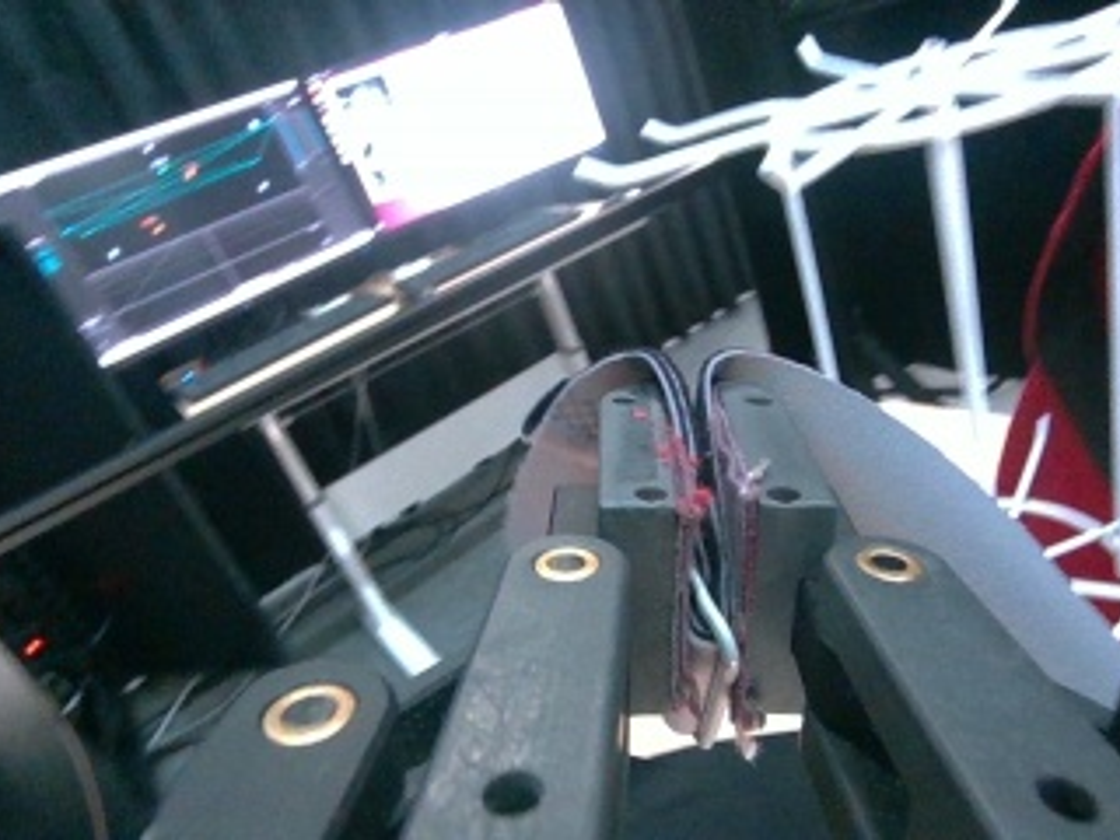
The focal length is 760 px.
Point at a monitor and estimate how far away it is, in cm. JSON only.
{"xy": [187, 215], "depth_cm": 144.1}
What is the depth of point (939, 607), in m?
0.07
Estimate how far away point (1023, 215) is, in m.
1.41
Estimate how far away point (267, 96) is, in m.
1.50
